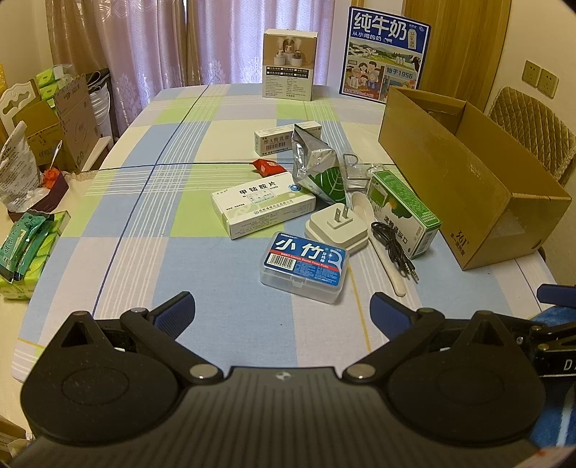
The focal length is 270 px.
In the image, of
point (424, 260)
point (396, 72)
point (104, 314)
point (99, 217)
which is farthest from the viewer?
point (396, 72)

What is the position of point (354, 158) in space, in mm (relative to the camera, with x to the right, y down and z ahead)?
(126, -130, 460)

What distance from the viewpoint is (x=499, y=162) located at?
0.390 metres

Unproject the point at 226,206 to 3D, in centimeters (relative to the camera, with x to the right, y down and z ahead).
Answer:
(-7.0, -3.0, 32.4)

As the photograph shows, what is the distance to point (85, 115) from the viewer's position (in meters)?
0.956

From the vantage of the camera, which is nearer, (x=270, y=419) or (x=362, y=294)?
(x=270, y=419)

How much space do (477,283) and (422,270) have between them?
0.289ft

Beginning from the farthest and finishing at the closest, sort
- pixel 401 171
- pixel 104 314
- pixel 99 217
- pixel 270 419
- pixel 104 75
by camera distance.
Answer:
pixel 104 75 → pixel 401 171 → pixel 99 217 → pixel 104 314 → pixel 270 419

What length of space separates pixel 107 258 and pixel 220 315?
0.558ft

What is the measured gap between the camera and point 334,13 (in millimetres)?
1121

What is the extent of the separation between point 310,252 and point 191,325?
0.459 ft

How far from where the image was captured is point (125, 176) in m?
0.404

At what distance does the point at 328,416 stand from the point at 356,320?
0.727 feet

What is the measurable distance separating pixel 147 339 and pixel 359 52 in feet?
2.570

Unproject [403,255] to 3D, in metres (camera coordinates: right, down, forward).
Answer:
(0.140, 0.028, 0.295)

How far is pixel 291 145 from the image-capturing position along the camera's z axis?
0.465 metres

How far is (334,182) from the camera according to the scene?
0.353m

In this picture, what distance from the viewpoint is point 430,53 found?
2.182 ft

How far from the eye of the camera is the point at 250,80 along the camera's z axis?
4.706 feet

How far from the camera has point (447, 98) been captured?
0.438 meters

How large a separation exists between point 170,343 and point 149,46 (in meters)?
1.670

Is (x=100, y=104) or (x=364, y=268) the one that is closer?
(x=364, y=268)

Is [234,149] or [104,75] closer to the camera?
[234,149]
